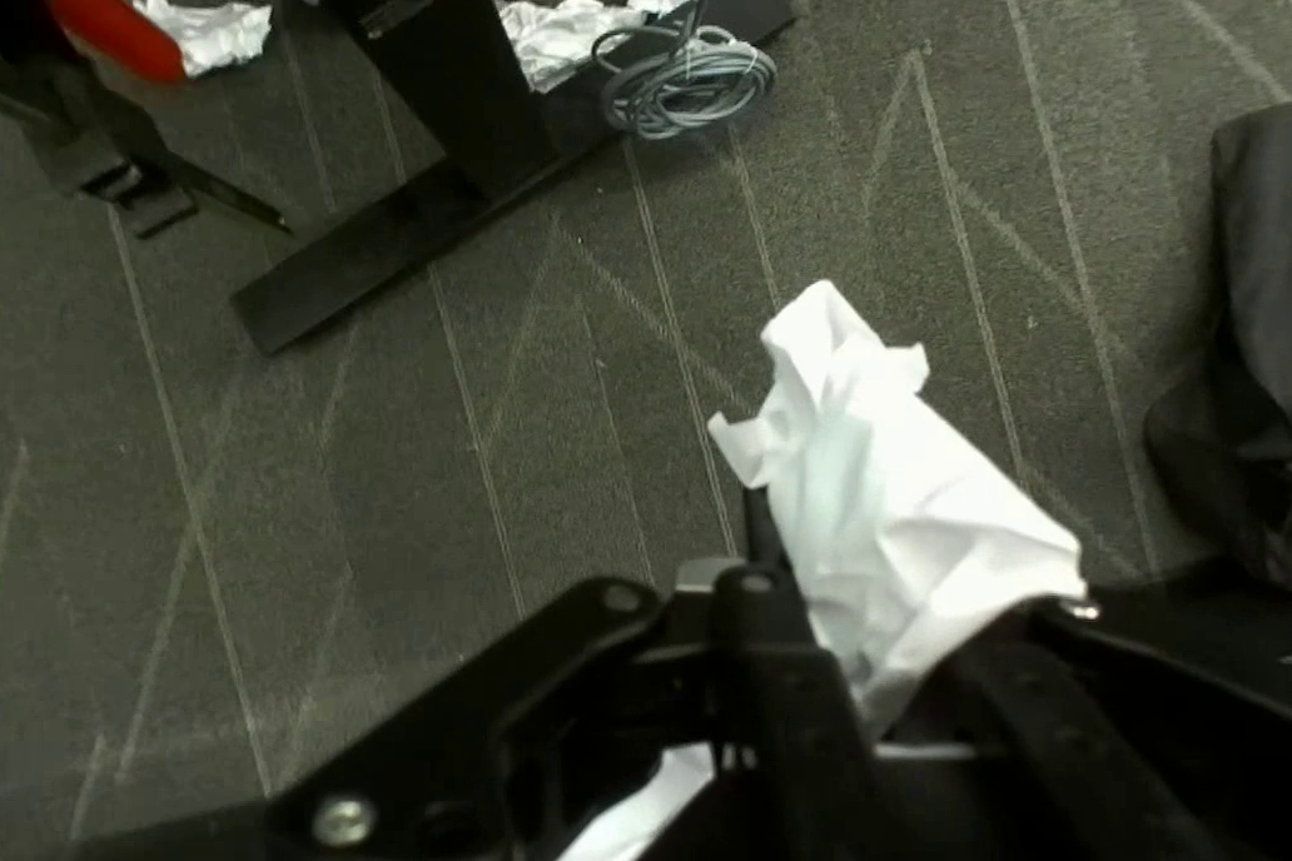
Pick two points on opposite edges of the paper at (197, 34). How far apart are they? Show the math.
Actual span ≈ 7.2 cm
Opposite edges: (189, 75), (203, 7)
Span in pixels = √((203 - 189)² + (75 - 7)²) = 69 px
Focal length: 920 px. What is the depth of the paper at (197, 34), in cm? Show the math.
Depth = focal length × actual span / span in pixels = 920 × 7.2 / 69 = 96.0 cm
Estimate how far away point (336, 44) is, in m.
0.975
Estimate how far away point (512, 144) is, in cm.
78.2
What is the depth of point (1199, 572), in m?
0.915
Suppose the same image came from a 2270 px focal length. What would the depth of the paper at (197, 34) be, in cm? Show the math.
Depth = focal length × actual span / span in pixels = 2270 × 7.2 / 69 = 236.9 cm
